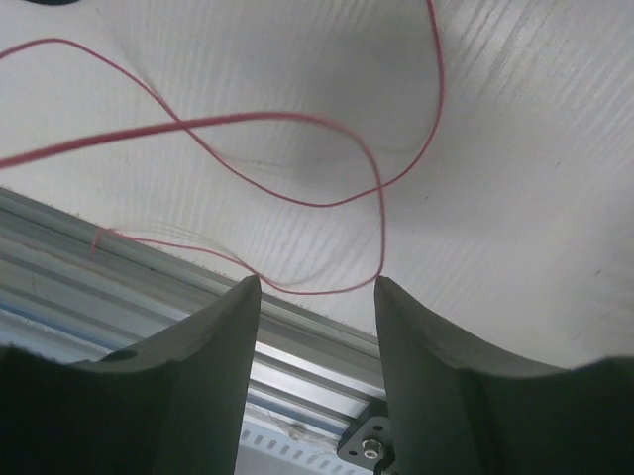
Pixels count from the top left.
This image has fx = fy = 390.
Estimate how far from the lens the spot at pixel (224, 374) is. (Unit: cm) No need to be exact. Roughly 9 centimetres.
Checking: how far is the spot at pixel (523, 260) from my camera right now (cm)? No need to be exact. Roughly 17 centimetres.
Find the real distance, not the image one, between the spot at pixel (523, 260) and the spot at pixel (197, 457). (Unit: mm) Roughly 148 millimetres.
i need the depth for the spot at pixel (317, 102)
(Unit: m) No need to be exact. Roughly 0.14 metres.
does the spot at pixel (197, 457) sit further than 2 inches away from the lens Yes.
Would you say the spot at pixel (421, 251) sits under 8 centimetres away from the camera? No.
